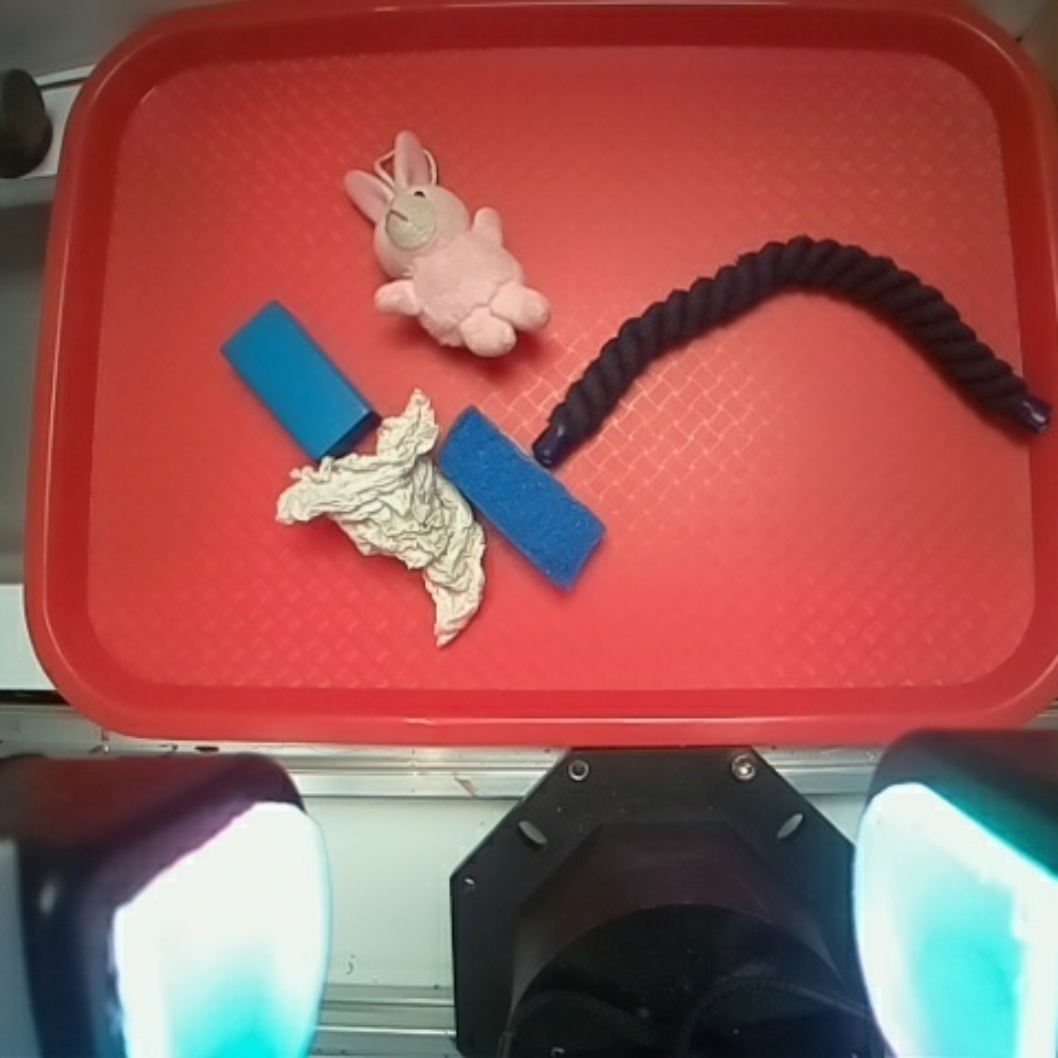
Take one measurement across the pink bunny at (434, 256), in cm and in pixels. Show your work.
Physical size ≈ 5.9 cm
Edges: (374, 301), (497, 211)
Size in the image = √((497 - 374)² + (301 - 211)²) = 152 px
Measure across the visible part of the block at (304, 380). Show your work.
Physical size ≈ 3.2 cm
Edges: (270, 410), (330, 358)
Size in the image = √((330 - 270)² + (410 - 358)²) = 79 px
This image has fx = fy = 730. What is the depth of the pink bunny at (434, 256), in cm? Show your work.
Distance = focal length × physical size / size in the image = 730 × 5.9 / 152 = 28.3 cm
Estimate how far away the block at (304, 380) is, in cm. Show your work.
Distance = focal length × physical size / size in the image = 730 × 3.2 / 79 = 29.6 cm
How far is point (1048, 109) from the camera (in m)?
0.287
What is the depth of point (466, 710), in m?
0.283
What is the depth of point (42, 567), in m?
0.286
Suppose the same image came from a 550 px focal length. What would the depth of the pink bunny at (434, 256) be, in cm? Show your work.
Distance = focal length × physical size / size in the image = 550 × 5.9 / 152 = 21.3 cm
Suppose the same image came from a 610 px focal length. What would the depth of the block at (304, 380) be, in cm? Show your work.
Distance = focal length × physical size / size in the image = 610 × 3.2 / 79 = 24.7 cm
